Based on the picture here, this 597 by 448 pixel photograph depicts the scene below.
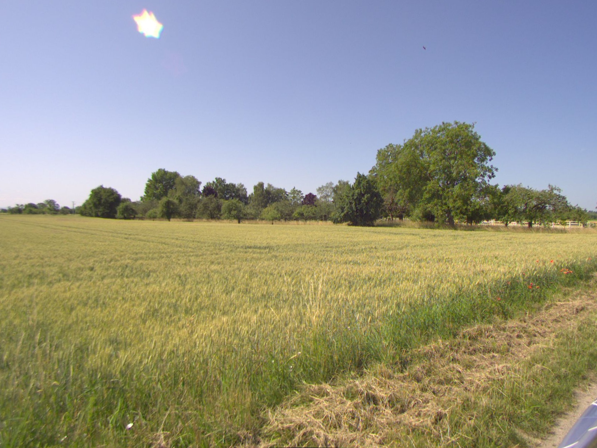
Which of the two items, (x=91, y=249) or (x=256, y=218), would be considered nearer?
(x=91, y=249)

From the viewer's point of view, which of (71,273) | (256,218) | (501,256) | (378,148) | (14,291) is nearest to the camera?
(14,291)

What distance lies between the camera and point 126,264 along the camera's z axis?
1063 centimetres

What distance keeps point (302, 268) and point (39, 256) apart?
370 inches

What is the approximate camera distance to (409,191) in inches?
2183

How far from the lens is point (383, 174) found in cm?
6686

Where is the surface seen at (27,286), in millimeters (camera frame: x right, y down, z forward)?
(-5179, 1142, 7213)

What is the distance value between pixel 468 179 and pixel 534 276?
46.4 metres

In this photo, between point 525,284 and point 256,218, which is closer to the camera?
point 525,284

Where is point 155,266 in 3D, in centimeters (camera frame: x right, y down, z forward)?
(-395, 112, 1035)

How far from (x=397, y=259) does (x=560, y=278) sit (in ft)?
13.1

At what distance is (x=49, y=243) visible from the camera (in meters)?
17.8

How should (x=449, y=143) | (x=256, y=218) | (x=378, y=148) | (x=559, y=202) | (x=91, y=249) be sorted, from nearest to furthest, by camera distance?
(x=91, y=249)
(x=559, y=202)
(x=449, y=143)
(x=378, y=148)
(x=256, y=218)

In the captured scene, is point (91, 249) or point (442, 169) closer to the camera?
point (91, 249)

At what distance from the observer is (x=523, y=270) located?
7.42 metres

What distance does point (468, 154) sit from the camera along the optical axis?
48165 mm

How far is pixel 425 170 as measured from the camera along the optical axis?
49.8 m

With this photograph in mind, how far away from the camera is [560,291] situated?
7.46 metres

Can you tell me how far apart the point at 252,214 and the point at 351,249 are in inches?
2333

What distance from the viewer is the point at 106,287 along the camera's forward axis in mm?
6998

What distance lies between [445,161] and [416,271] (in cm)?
4383

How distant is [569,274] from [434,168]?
44.0 meters

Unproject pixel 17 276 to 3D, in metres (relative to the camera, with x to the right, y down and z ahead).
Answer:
(-6.60, 1.18, 8.88)
